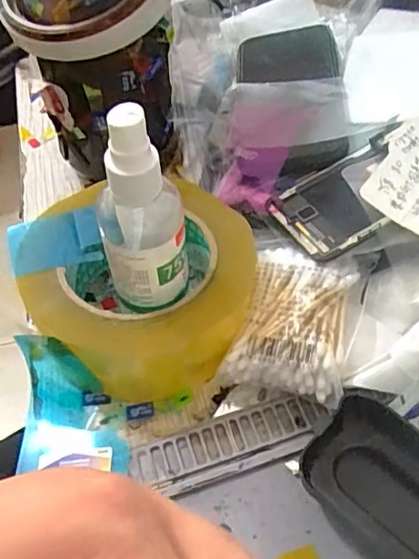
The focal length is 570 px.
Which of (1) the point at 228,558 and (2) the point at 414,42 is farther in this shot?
(2) the point at 414,42

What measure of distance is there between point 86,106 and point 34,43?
0.05 m

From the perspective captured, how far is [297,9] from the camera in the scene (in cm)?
46.6

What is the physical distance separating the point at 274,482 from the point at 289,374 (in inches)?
2.03

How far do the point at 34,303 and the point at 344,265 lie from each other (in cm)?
16.2

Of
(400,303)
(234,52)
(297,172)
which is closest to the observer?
(400,303)

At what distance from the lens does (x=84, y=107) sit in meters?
0.34

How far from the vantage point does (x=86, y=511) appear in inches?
6.02

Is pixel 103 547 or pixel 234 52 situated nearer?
pixel 103 547

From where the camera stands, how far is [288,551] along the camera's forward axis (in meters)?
0.25

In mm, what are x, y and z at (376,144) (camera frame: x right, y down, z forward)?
(105, -85, 353)

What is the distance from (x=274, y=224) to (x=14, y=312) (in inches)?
38.96

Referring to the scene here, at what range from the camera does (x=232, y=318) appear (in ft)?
0.94

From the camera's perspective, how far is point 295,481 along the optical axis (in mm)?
266

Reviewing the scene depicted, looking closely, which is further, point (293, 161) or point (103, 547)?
point (293, 161)

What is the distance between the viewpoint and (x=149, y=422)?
292mm

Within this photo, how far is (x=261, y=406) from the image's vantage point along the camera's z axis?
0.951 feet

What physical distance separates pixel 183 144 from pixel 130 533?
31.6 cm

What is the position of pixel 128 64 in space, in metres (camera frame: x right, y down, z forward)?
(-0.044, -0.119, 0.322)

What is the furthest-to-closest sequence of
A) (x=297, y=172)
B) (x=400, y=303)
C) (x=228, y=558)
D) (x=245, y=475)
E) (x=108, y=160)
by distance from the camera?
(x=297, y=172) > (x=400, y=303) > (x=245, y=475) > (x=108, y=160) > (x=228, y=558)

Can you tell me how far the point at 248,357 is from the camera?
285 millimetres

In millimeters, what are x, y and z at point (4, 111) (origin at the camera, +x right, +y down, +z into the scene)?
(-443, -364, 1276)

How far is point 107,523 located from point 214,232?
0.18 m
